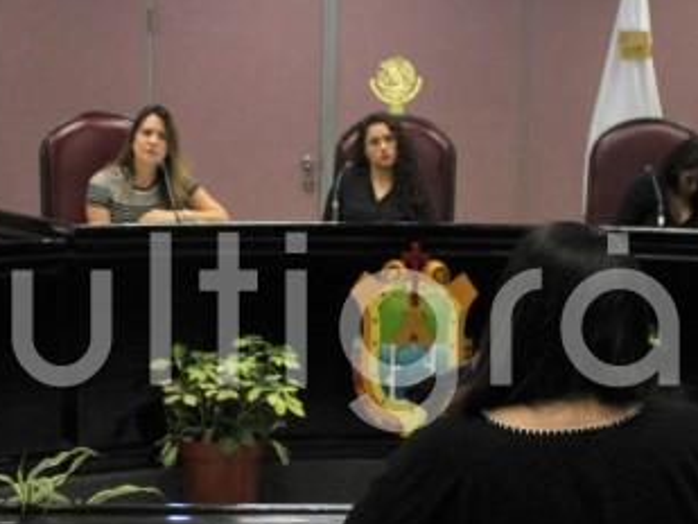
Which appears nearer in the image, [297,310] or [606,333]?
[606,333]

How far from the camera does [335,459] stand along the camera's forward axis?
5.34 metres

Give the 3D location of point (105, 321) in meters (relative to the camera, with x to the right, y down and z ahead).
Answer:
(-0.69, 0.17, 5.21)

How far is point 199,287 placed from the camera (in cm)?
527

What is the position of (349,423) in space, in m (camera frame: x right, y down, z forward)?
(0.00, 0.47, 5.34)

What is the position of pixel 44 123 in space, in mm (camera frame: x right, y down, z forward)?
(-1400, -637, 8504)

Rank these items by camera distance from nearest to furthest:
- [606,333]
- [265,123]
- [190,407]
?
1. [606,333]
2. [190,407]
3. [265,123]

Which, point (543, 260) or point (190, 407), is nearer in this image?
point (543, 260)

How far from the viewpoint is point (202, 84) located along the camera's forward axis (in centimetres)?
844

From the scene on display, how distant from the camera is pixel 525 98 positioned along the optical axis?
848 cm

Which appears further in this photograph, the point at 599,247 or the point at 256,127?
the point at 256,127

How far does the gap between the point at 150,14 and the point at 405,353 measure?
364 cm

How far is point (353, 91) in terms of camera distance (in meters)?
8.43

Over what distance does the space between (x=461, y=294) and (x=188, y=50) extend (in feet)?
11.6

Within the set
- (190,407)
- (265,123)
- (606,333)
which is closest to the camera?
(606,333)

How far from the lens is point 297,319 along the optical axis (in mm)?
5299

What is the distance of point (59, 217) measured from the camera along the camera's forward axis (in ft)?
20.3

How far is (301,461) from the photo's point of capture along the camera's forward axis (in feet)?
17.5

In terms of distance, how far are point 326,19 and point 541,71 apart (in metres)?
1.02

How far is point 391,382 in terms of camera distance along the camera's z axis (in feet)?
17.2

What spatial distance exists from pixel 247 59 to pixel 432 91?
2.83ft

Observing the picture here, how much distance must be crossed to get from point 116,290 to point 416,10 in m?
3.56

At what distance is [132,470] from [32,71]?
3.66 metres
